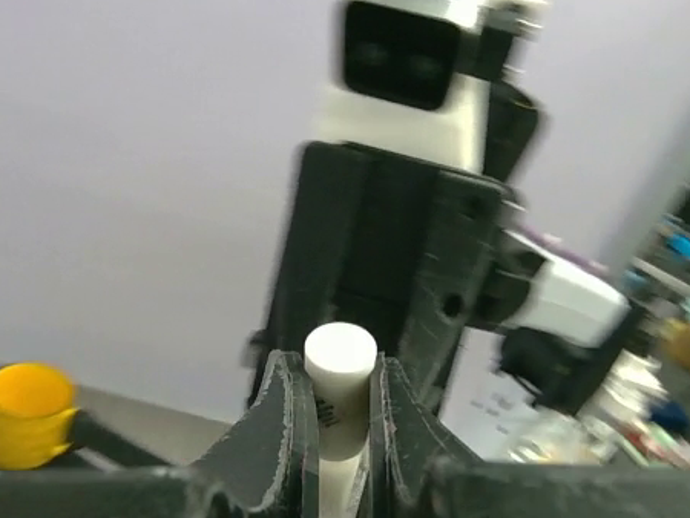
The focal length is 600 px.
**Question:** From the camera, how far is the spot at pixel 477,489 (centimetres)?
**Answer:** The depth is 3.2 cm.

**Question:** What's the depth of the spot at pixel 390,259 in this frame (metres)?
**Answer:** Looks like 0.208 m.

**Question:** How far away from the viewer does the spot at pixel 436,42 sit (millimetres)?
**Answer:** The spot at pixel 436,42 sits about 187 mm away.

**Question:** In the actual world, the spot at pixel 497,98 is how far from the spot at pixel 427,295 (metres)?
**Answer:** I get 0.115 m.

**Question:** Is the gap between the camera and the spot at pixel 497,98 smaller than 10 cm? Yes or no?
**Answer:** No

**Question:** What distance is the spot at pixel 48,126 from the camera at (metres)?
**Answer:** Roughly 0.691 m.

